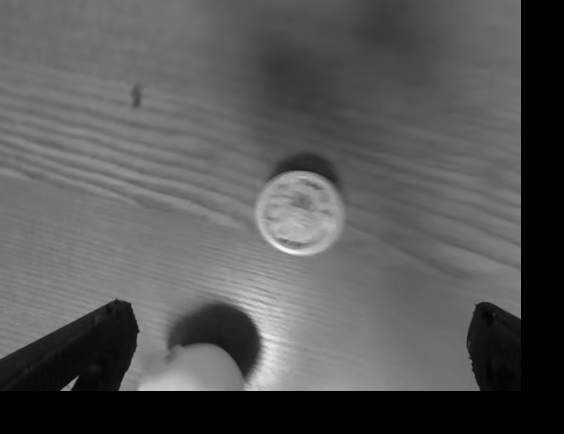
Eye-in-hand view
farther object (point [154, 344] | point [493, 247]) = Point [154, 344]
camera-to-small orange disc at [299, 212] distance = 21.7cm
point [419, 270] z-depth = 23.2cm
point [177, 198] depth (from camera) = 25.3cm
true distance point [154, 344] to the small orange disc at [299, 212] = 14.4cm
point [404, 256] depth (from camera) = 23.3cm
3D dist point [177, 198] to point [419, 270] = 17.5cm
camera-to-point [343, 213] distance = 23.8cm
